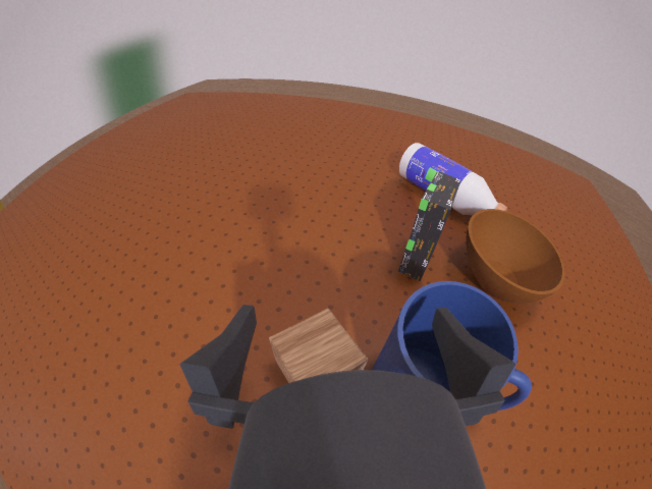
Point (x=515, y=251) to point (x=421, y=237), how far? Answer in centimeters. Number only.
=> 16.6
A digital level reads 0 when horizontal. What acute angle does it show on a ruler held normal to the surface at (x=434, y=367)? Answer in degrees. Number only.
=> 90
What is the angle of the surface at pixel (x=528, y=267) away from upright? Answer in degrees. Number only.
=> 38
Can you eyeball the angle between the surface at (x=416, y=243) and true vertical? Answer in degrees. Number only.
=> 0
